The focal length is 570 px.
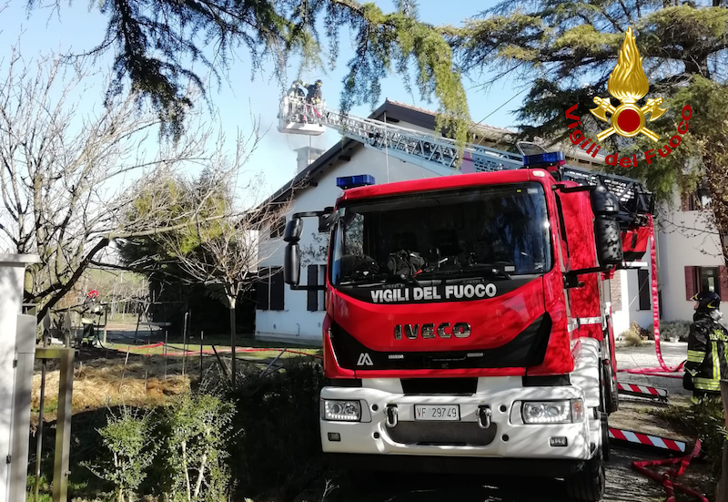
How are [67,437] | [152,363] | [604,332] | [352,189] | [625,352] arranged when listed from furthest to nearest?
[625,352] → [152,363] → [604,332] → [352,189] → [67,437]

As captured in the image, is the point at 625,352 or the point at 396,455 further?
the point at 625,352

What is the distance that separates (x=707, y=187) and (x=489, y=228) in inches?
176

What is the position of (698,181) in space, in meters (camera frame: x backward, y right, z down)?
(-7.29, 4.28, -0.89)

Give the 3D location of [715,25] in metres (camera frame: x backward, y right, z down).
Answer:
(-7.47, 4.61, -2.96)

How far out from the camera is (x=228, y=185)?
767cm

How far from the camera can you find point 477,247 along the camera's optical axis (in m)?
4.62

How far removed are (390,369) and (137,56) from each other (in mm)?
3378

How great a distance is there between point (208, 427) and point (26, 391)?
4.65 feet

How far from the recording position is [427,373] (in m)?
4.27

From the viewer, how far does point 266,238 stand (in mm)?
14883

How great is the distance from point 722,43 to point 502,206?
564 cm

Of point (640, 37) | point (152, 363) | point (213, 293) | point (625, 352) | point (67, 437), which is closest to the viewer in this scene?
point (67, 437)

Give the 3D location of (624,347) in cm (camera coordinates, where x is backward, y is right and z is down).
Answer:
(-1614, 739, 273)

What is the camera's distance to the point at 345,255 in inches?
198

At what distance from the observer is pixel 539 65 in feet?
28.9

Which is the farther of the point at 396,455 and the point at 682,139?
the point at 682,139

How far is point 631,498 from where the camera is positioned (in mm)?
4828

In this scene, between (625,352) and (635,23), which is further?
(625,352)

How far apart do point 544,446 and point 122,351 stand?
39.8ft

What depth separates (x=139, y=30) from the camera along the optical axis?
479 cm

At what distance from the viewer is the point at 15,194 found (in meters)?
5.49

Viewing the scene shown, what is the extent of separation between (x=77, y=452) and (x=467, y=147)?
16.2ft
